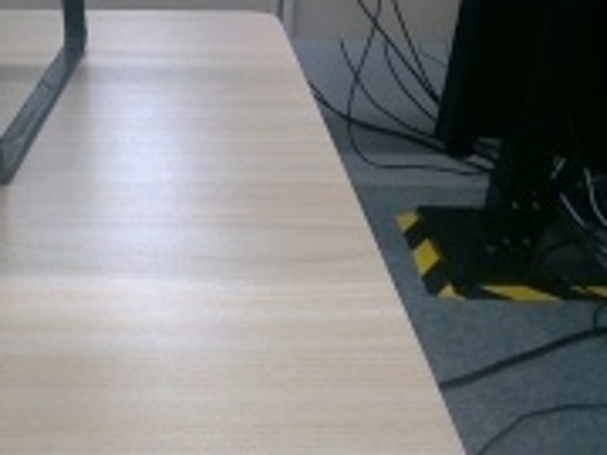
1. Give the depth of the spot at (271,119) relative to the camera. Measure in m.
Maybe 0.308 m.
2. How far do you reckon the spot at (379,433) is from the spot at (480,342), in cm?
About 112.7 cm apart.
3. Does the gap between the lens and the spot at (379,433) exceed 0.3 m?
no
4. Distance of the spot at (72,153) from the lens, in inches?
Somewhere near 10.5 in.
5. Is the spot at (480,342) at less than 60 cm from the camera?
no
